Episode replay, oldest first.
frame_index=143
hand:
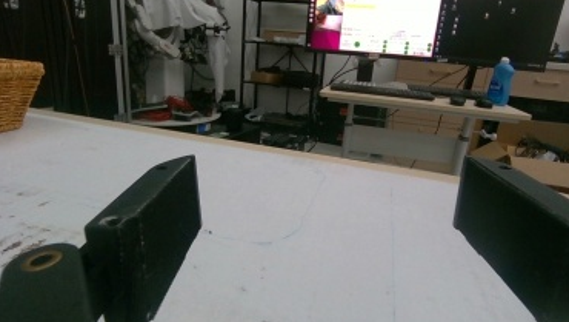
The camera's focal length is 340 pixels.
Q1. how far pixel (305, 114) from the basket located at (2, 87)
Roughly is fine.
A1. 2.77 m

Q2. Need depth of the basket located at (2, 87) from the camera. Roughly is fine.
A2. 0.41 m

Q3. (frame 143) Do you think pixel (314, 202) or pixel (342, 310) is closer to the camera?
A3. pixel (342, 310)

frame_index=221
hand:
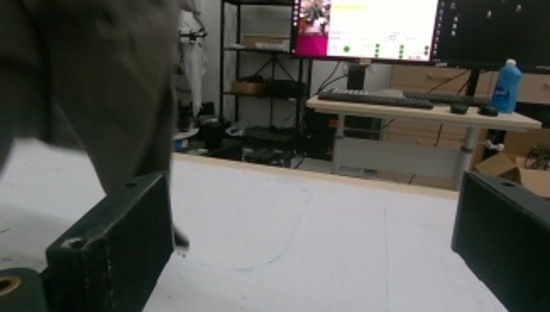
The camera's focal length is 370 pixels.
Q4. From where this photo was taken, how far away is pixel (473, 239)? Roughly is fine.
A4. 0.09 m

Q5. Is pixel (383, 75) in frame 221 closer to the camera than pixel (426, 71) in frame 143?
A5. no

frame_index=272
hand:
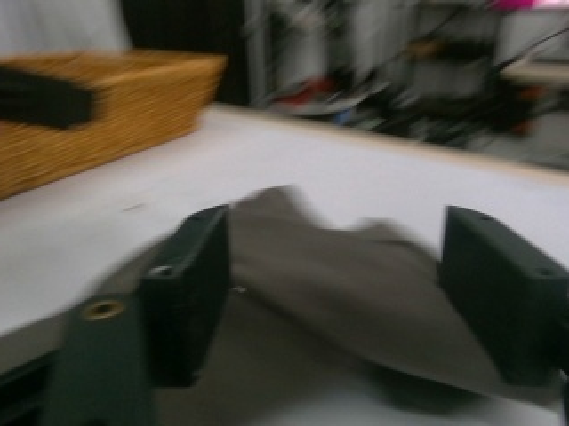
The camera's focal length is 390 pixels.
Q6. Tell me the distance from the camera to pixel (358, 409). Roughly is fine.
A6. 0.16 m

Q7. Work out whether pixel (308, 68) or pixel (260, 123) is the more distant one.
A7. pixel (308, 68)

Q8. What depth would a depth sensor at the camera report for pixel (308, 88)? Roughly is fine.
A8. 2.80 m

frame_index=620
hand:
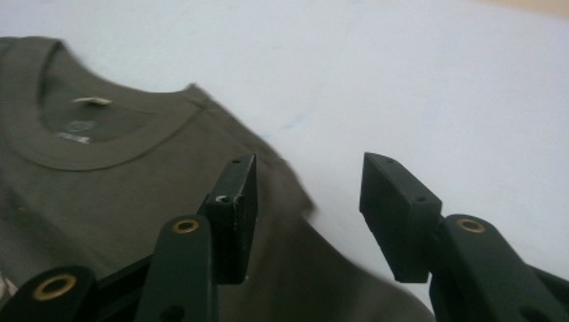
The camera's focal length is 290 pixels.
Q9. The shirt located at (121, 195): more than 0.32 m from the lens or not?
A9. no

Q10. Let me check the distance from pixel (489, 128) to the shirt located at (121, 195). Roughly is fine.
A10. 0.21 m

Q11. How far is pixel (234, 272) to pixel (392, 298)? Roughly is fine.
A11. 0.07 m

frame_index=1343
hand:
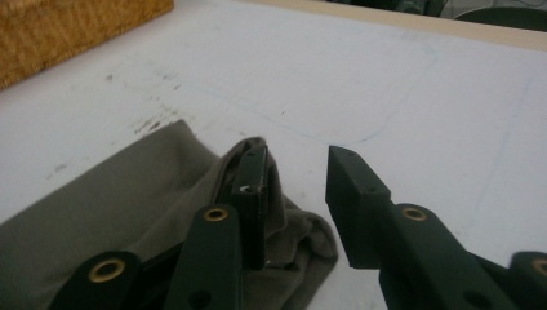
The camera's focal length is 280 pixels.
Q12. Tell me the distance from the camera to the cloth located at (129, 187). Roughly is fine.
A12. 0.19 m

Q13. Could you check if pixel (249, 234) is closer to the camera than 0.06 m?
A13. no

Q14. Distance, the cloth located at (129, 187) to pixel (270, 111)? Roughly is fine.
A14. 0.12 m

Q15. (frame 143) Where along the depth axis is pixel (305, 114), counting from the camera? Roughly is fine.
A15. 3.11 m

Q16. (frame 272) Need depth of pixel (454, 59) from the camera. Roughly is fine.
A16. 2.62 m

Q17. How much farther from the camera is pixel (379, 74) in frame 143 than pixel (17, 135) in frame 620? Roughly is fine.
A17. 2.45 m

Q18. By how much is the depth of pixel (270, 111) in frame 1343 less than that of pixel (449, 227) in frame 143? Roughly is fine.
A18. 0.04 m

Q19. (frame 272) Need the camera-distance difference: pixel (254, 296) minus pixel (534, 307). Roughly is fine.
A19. 0.14 m

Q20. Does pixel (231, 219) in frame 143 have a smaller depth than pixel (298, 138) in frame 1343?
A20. no

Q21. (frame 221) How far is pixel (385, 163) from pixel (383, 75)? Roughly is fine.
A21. 1.12 m

